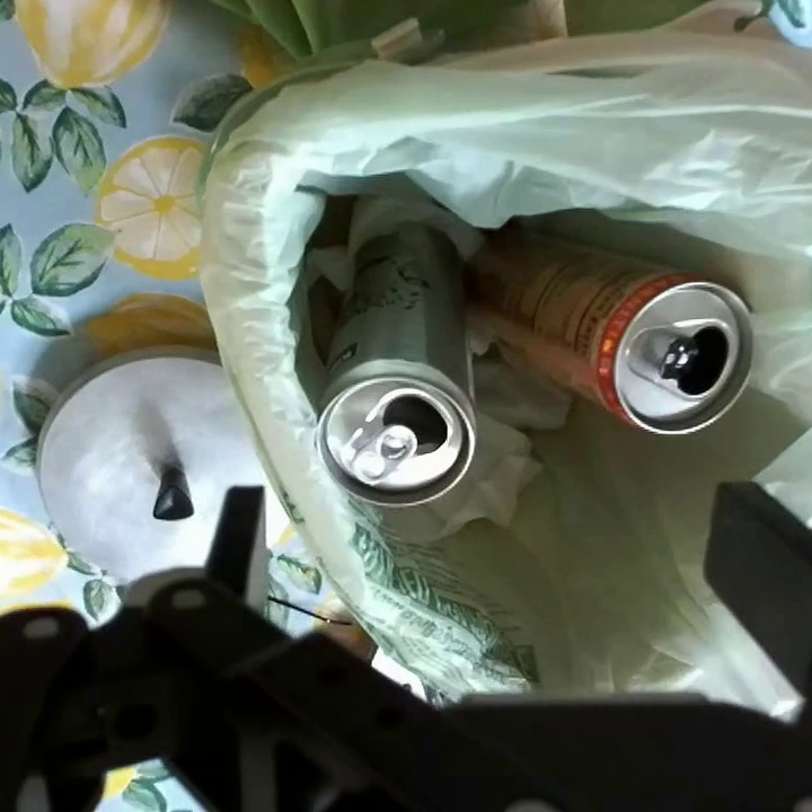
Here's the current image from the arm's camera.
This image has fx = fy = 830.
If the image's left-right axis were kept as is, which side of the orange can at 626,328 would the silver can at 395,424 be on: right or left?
Left.
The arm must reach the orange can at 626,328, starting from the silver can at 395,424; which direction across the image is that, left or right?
Right.
